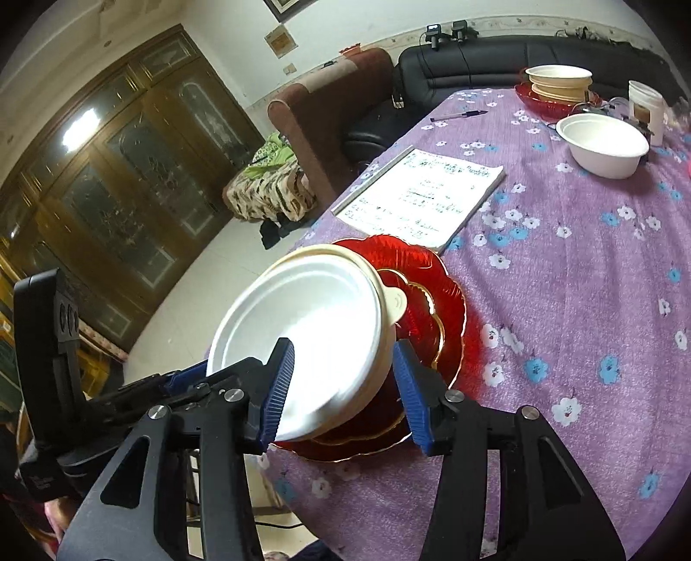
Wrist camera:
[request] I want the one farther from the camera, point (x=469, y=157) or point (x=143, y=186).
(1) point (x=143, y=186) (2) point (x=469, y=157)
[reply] 1
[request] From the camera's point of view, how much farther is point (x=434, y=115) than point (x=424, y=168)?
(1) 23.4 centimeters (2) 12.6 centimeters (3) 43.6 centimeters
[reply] 2
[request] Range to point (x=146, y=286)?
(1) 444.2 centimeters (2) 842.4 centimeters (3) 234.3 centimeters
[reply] 3
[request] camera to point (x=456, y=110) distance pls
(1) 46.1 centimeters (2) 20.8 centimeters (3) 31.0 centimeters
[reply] 1
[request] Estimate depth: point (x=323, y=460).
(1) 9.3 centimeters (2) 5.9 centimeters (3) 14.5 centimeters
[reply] 3
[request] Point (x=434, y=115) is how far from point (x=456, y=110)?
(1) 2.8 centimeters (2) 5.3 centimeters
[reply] 2
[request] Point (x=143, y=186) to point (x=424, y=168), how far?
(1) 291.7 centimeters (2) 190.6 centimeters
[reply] 1
